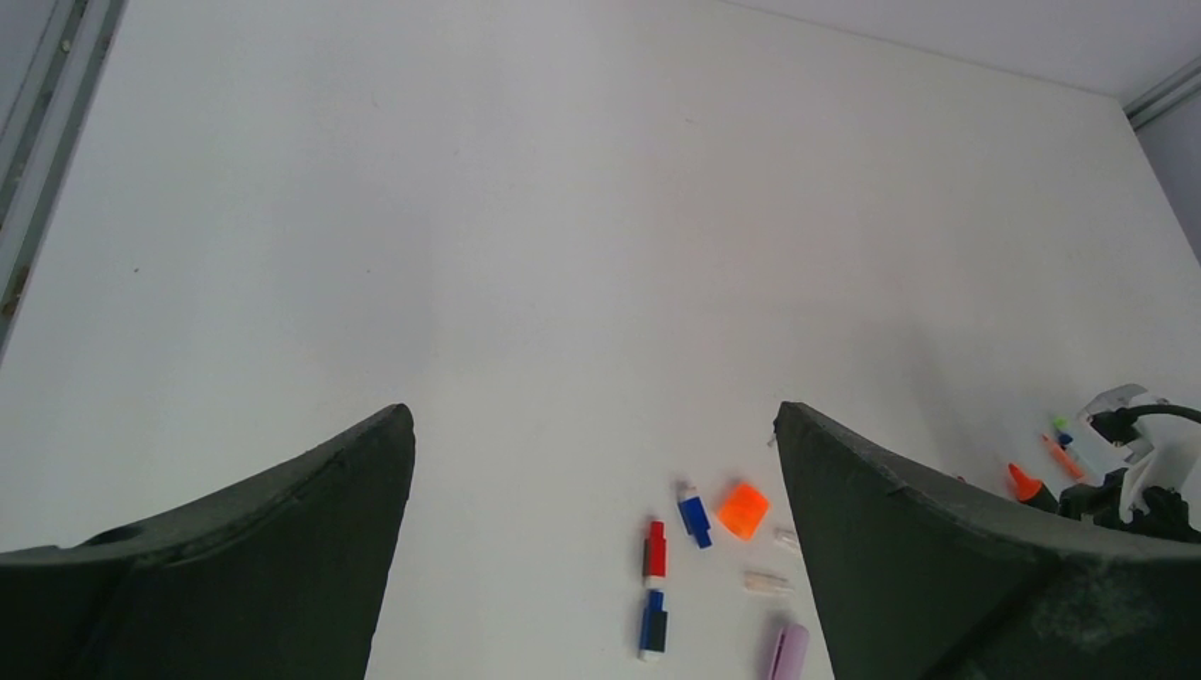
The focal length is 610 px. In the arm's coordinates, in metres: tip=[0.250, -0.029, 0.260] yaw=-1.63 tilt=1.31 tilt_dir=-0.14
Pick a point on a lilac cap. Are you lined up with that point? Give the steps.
Lilac cap: at (788, 653)
Where the gripper would land if lowered vertically: (480, 532)
Gap right in the picture ~ 0.205 m
Gap up in the picture ~ -0.071 m
Picture right, in the arm's axes = (cos(yaw), sin(yaw)) = (cos(-1.63), sin(-1.63)) = (-0.059, -0.998)
Picture up, in the arm's axes = (-sin(yaw), cos(yaw)) = (0.998, -0.059)
Move = gap right * picture right + gap up * picture up = 0.205 * (-0.059, -0.998) + (-0.071) * (0.998, -0.059) = (-0.083, -0.200) m
New position = tip + move = (0.250, -0.029) + (-0.083, -0.200) = (0.167, -0.229) m
Length of the move = sqrt((-0.083)**2 + (-0.200)**2) = 0.217 m
Lined up (within 0.02 m)? 0.217 >= 0.02, so no
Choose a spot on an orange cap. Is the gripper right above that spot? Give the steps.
Orange cap: at (744, 507)
Where the gripper would land if lowered vertically: (480, 532)
Gap right in the picture ~ 0.179 m
Gap up in the picture ~ 0.021 m
Picture right, in the arm's axes = (cos(yaw), sin(yaw)) = (cos(-1.63), sin(-1.63)) = (-0.059, -0.998)
Picture up, in the arm's axes = (-sin(yaw), cos(yaw)) = (0.998, -0.059)
Move = gap right * picture right + gap up * picture up = 0.179 * (-0.059, -0.998) + 0.021 * (0.998, -0.059) = (0.010, -0.180) m
New position = tip + move = (0.250, -0.029) + (0.010, -0.180) = (0.260, -0.209) m
Length of the move = sqrt(0.010**2 + (-0.180)**2) = 0.180 m
Lined up (within 0.02 m)? 0.180 >= 0.02, so no
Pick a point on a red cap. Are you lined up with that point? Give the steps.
Red cap: at (656, 550)
Where the gripper would land if lowered vertically: (480, 532)
Gap right in the picture ~ 0.112 m
Gap up in the picture ~ -0.008 m
Picture right, in the arm's axes = (cos(yaw), sin(yaw)) = (cos(-1.63), sin(-1.63)) = (-0.059, -0.998)
Picture up, in the arm's axes = (-sin(yaw), cos(yaw)) = (0.998, -0.059)
Move = gap right * picture right + gap up * picture up = 0.112 * (-0.059, -0.998) + (-0.008) * (0.998, -0.059) = (-0.015, -0.111) m
New position = tip + move = (0.250, -0.029) + (-0.015, -0.111) = (0.235, -0.140) m
Length of the move = sqrt((-0.015)**2 + (-0.111)**2) = 0.112 m
Lined up (within 0.02 m)? 0.112 >= 0.02, so no
